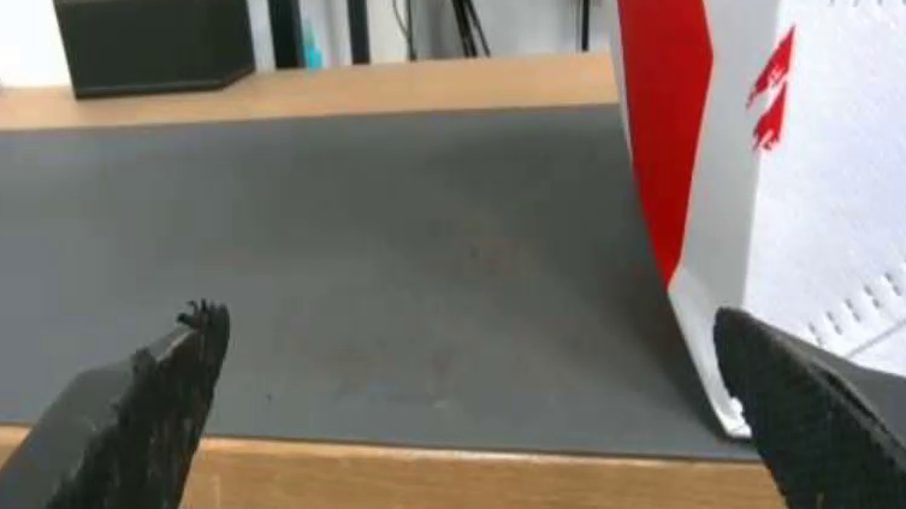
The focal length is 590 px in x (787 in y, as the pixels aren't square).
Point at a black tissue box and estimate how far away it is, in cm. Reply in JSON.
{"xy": [178, 34], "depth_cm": 71.0}
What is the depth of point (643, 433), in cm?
21.1
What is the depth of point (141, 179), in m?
0.474
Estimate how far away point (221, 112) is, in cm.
64.7
